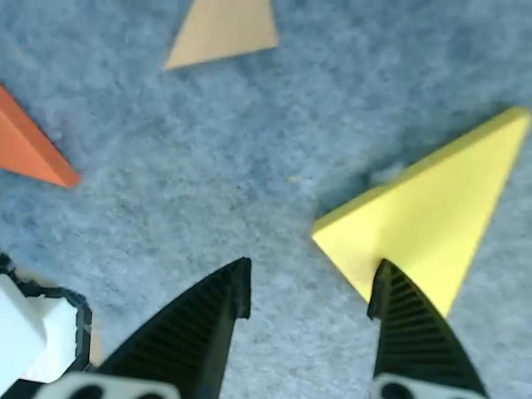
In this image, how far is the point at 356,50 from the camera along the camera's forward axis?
0.345 feet

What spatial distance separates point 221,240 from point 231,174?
2.9 cm

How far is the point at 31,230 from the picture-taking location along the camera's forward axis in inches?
6.79

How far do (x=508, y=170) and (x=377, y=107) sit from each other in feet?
0.13

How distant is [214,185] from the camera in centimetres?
13.6

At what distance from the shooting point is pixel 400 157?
11.6 centimetres

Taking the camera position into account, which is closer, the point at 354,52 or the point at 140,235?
the point at 354,52

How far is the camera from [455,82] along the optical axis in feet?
0.34

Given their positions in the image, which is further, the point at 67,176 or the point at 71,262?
the point at 71,262

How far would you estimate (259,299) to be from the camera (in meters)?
0.16

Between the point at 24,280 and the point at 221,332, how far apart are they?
0.478 ft

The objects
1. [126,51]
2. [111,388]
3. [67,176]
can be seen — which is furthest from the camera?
[67,176]

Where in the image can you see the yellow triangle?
(424, 225)

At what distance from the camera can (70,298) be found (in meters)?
0.19

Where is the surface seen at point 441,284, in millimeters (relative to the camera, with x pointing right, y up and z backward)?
(55, -28, -124)

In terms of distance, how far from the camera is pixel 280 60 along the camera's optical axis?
0.11m

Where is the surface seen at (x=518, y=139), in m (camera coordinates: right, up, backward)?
(0.063, 0.016, -0.098)

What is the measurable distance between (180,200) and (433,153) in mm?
90
